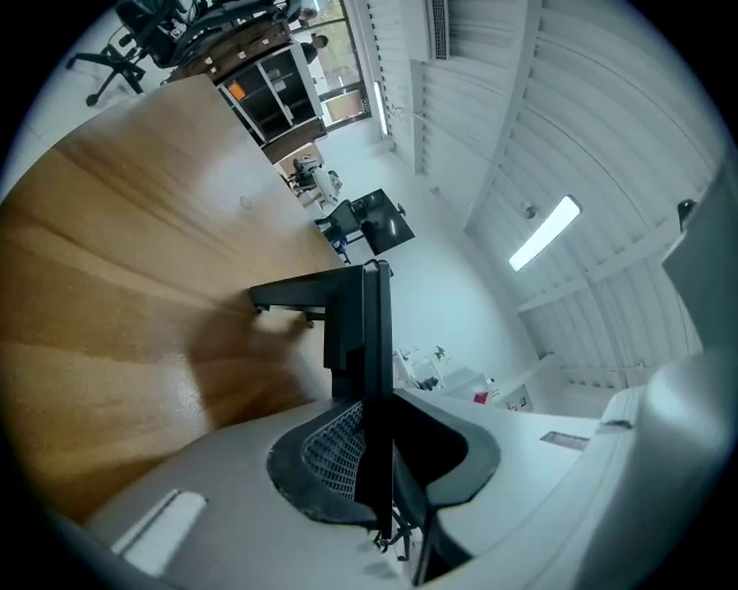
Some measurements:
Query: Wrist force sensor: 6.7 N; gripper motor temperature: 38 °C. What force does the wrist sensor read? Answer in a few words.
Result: 6.7 N
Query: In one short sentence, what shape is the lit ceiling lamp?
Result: It is a long, narrow rectangle.
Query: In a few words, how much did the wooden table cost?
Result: Can't tell from the photo.
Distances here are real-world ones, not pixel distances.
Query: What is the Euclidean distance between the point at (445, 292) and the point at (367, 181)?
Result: The real-world distance between the point at (445, 292) and the point at (367, 181) is approximately 273 cm.
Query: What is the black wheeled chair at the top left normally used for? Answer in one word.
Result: Sitting
